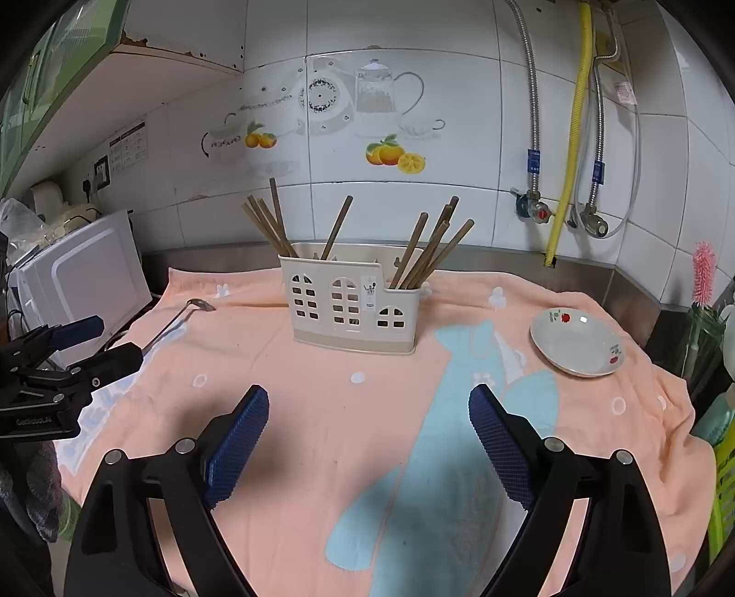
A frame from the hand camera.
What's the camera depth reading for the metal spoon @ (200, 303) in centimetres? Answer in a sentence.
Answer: That's 49.0 cm.
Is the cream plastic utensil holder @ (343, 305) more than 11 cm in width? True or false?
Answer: true
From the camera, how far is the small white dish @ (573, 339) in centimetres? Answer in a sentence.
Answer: I'd estimate 40.1 cm.
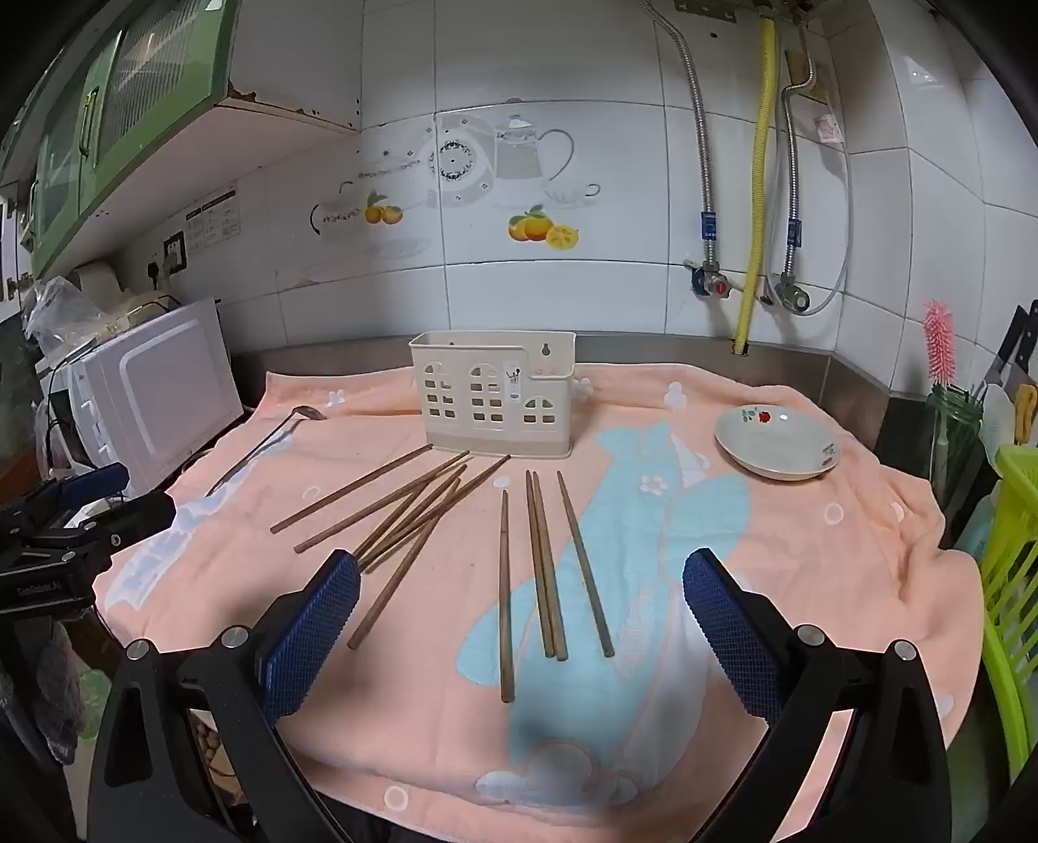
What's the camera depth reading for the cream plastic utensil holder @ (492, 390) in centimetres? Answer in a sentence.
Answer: That's 45.9 cm.
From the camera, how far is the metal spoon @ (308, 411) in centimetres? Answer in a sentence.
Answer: I'd estimate 57.6 cm.
